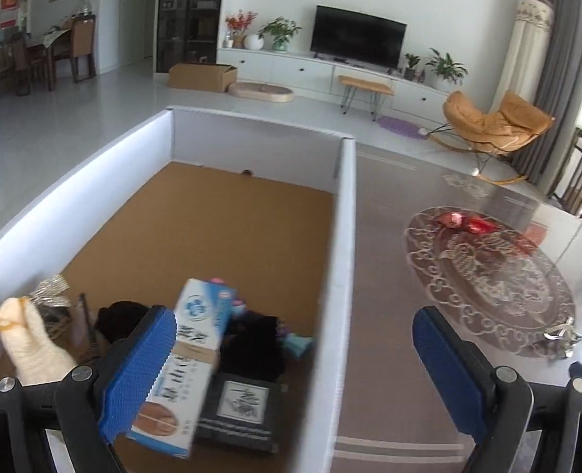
### Could you estimate how far the printed paper carton at <189, 372> is from the camera? Use a full sentence.
Relative to the camera, the printed paper carton at <189, 372> sits at a depth of 0.19 m.

### So which is further, the surface at <370, 100> or the surface at <114, 27>? Use a full sentence.
From the camera's viewpoint, the farther of the surface at <370, 100> and the surface at <114, 27> is the surface at <114, 27>.

### Work out how far the surface at <214, 79> is from the camera's viewpoint. Use a full sentence.
From the viewpoint of this photo, the surface at <214, 79> is 2.57 m away.

### Camera-to-surface at <391, 287> range? Use a full sentence.
Seen from the camera, the surface at <391, 287> lies at a depth of 0.36 m.

### How far do you reckon the surface at <391, 287> is from the surface at <214, 79>? Use a full sentence.
The Euclidean distance from the surface at <391, 287> to the surface at <214, 79> measures 2.82 m.

